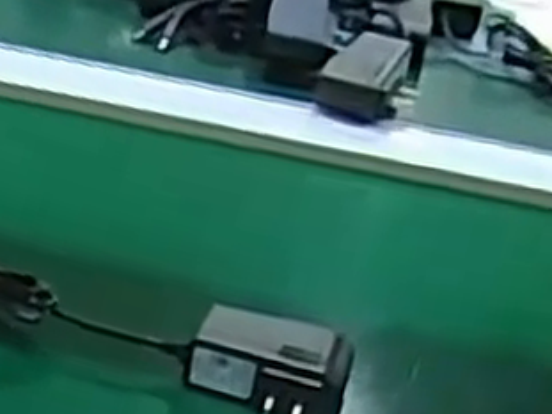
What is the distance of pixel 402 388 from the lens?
87.1 centimetres

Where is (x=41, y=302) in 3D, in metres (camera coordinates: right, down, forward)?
(-0.112, 0.045, 0.603)

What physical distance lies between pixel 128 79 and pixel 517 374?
1.046 ft

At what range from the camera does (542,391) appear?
82.6 cm

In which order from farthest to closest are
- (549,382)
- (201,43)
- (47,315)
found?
(201,43)
(549,382)
(47,315)

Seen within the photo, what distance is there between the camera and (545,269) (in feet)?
2.748

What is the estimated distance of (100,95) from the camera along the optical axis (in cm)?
87.3

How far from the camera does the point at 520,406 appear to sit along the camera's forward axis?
2.733ft

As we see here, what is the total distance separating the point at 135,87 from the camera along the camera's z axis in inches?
34.27

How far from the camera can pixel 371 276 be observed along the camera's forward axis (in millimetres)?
895

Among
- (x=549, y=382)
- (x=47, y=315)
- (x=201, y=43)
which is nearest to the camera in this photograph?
(x=47, y=315)

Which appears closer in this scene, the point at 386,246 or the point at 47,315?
the point at 47,315

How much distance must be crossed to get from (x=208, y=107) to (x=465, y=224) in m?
0.186

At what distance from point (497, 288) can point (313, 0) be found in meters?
0.226

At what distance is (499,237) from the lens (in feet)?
2.806

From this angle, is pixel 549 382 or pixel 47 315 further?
pixel 549 382

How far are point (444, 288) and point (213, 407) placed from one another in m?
0.308

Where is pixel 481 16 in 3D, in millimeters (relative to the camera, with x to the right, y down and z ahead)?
(145, -135, 970)

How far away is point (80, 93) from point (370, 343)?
0.261m

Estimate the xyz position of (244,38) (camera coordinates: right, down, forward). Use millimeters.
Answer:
(-23, -116, 905)

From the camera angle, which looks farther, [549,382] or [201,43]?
[201,43]

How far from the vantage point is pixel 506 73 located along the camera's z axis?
3.079 feet

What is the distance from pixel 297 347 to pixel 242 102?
11.90 inches
